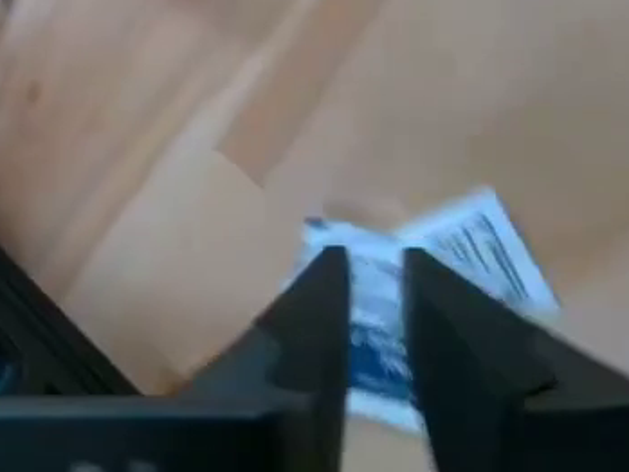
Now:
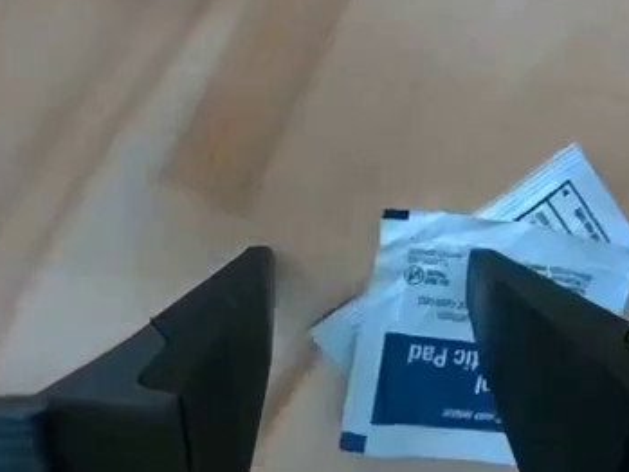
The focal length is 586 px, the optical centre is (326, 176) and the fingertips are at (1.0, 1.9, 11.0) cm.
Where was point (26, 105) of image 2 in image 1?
[149, 82]
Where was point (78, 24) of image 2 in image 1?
[186, 39]
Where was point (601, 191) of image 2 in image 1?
[513, 234]
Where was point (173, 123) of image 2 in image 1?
[228, 115]
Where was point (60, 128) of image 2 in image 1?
[164, 101]
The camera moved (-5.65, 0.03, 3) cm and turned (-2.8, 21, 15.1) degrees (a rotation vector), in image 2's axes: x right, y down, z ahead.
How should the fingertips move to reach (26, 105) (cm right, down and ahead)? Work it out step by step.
Same point in image 1: (149, 82)
Lens distortion: small
Corrected for the turn = (149, 82) rotated by (2.8, -21, -15.1) degrees = (-158, 122)
Parallax in x = -158 - 26 = -184 px
Pixels from centre = -158 - 326 = -484 px
Depth = (focal length * move right - pixels from centre * move ahead) / parallax = (586 * (-5.65) - (-484) * 3) / (-184) = (-3310.9 - (-1452)) / (-184) = -1858.9 / (-184) = 10.1 cm
Right of the camera = (x - centre x) * depth / focal length = (26 - 326) * 10.1 / 586 = -5.2 cm
Down from the camera = (y - centre y) * depth / focal length = (105 - 176) * 10.1 / 586 = -1.2 cm
From the fingertips = (right, down, depth) - fingertips = (-5.2, -1.2, 10.1) - (1.0, 1.9, 11.0) = (-6.2, -3.1, -0.9) cm
Between the fingers? no
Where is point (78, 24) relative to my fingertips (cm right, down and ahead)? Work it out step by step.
Same point in image 1: (186, 39)
Lens distortion: small
Corrected for the turn = (186, 39) rotated by (2.8, -21, -15.1) degrees = (-122, 61)
Parallax in x = -122 - 78 = -200 px
Pixels from centre = -122 - 326 = -448 px
Depth = (focal length * move right - pixels from centre * move ahead) / parallax = (586 * (-5.65) - (-448) * 3) / (-200) = (-3310.9 - (-1344)) / (-200) = -1966.9 / (-200) = 9.8 cm
Right of the camera = (x - centre x) * depth / focal length = (78 - 326) * 9.8 / 586 = -4.1 cm
Down from the camera = (y - centre y) * depth / focal length = (24 - 176) * 9.8 / 586 = -2.5 cm
From the fingertips = (right, down, depth) - fingertips = (-4.1, -2.5, 9.8) - (1.0, 1.9, 11.0) = (-5.1, -4.4, -1.2) cm
Between the fingers? no
